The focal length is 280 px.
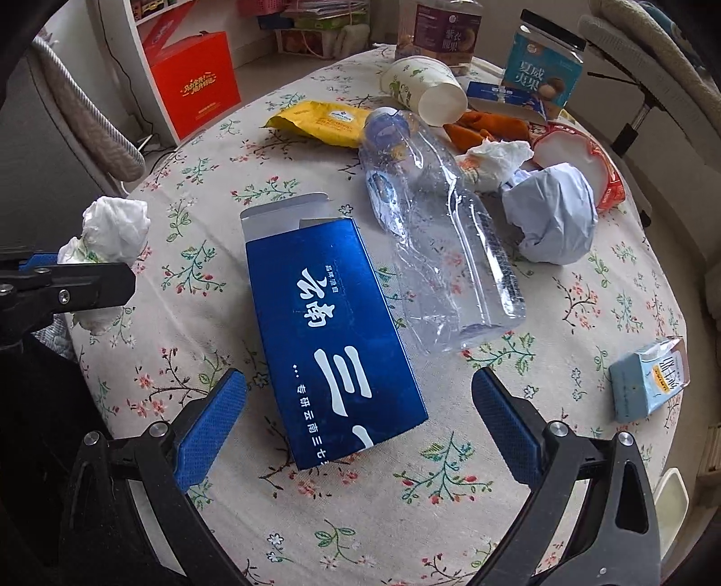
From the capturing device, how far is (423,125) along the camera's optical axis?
0.490 feet

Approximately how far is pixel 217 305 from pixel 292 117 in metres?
0.166

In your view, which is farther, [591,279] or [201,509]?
[591,279]

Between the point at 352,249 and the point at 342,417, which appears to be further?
the point at 352,249

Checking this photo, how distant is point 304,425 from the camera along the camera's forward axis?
0.318 ft

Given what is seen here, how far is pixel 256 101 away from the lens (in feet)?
0.818

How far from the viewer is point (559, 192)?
5.01 inches

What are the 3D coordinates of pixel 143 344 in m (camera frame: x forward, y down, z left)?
(0.143, 0.033, 0.146)

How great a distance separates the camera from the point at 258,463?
0.401 feet

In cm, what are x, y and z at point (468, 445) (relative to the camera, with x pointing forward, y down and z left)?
(13.0, 8.3, -6.0)

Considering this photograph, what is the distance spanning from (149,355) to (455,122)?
1.102ft

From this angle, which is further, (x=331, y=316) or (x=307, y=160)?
(x=307, y=160)

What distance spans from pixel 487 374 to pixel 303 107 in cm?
26.7

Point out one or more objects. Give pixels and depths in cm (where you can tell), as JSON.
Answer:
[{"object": "small light-blue carton", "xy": [649, 379]}, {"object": "crumpled grey paper ball", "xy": [554, 217], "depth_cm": 13.3}, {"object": "red-white bowl", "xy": [581, 162], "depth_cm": 18.0}, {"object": "yellow wrapper", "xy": [325, 123], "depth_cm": 21.1}, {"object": "crushed clear bottle", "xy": [442, 235]}, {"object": "flat blue box", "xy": [334, 334], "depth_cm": 11.2}]

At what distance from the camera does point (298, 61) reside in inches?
33.63

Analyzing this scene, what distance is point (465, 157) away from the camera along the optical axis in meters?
0.175

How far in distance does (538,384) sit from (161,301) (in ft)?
0.836

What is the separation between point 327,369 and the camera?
10.6 centimetres
